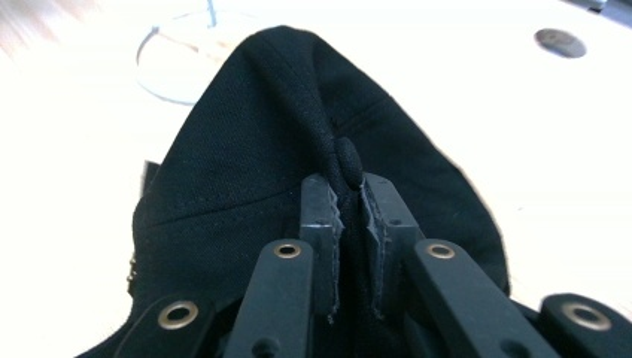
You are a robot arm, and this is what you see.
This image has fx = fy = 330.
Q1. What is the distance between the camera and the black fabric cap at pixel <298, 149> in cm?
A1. ~12.2 cm

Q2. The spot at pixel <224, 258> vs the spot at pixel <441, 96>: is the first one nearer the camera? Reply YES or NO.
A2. YES

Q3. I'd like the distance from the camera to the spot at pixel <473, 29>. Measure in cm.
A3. ~32.7 cm

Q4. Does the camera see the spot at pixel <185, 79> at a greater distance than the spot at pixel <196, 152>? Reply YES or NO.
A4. YES

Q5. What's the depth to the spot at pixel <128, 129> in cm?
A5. ~23.4 cm

